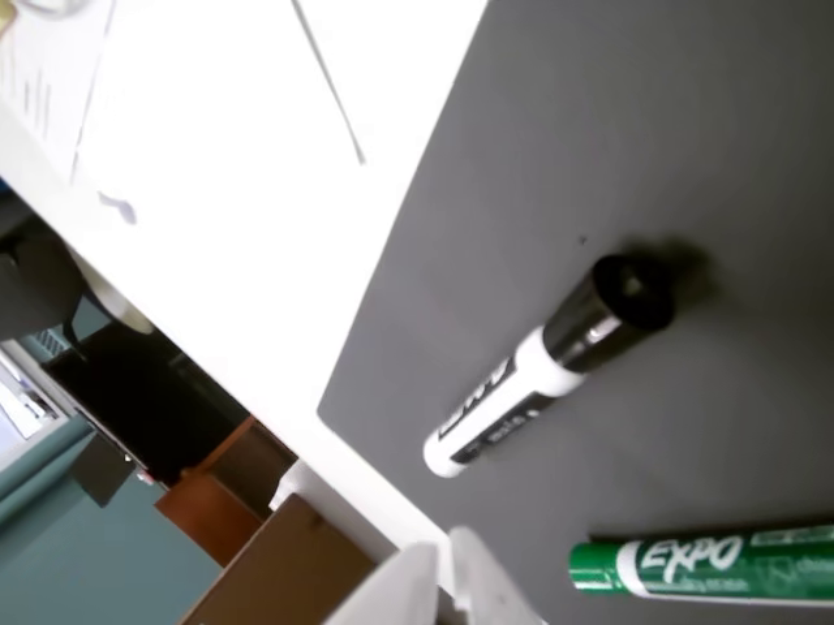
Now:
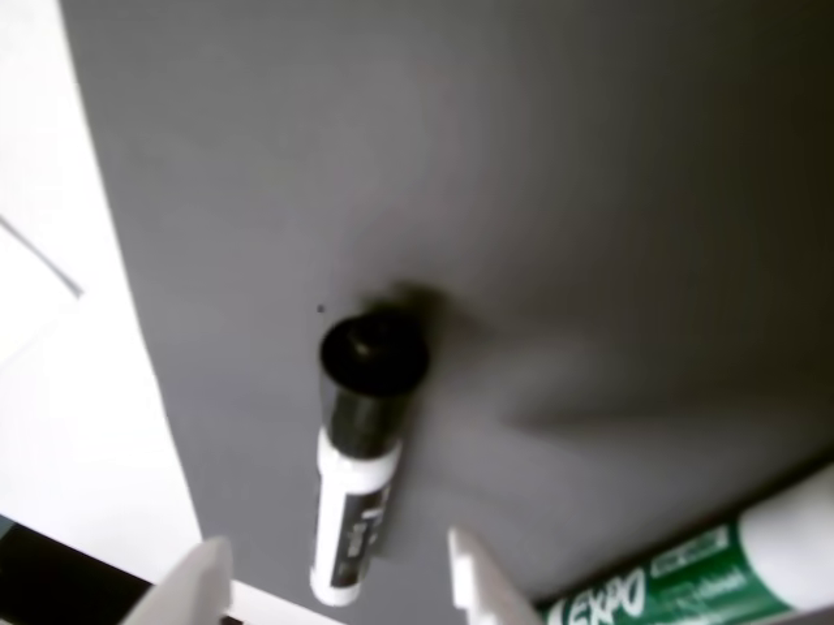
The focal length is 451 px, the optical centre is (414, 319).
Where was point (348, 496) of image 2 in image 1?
[533, 393]
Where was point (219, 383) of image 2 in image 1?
[437, 270]
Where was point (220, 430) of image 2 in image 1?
[410, 306]
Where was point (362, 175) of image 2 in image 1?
[704, 143]
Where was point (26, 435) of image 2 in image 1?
[221, 257]
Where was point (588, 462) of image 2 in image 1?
[745, 439]
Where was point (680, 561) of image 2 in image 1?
[786, 540]
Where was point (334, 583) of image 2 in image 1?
[454, 456]
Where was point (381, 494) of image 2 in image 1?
[554, 401]
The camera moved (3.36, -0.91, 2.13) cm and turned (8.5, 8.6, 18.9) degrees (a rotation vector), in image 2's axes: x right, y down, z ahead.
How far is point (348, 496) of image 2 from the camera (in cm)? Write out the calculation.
Same point in image 1: (533, 393)
Lens distortion: small
With the camera's turn undone = (533, 393) rotated by (-8.5, -8.6, -18.9) degrees = (495, 427)
Parallax in x = 495 - 348 = 147 px
Pixels from centre = 495 - 414 = 81 px
Depth = (focal length · move right - pixels from centre · move ahead) / parallax = (451 · 3.36 - 81 · 2.13) / 147 = (1515.36 - 172.53) / 147 = 1342.83 / 147 = 9.1 cm
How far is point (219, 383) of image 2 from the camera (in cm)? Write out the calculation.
Same point in image 1: (437, 270)
Lens distortion: small
With the camera's turn undone = (437, 270) rotated by (-8.5, -8.6, -18.9) degrees = (364, 342)
Parallax in x = 364 - 219 = 145 px
Pixels from centre = 364 - 414 = -50 px
Depth = (focal length · move right - pixels from centre · move ahead) / parallax = (451 · 3.36 - (-50) · 2.13) / 145 = (1515.36 - (-106.5)) / 145 = 1621.86 / 145 = 11.2 cm
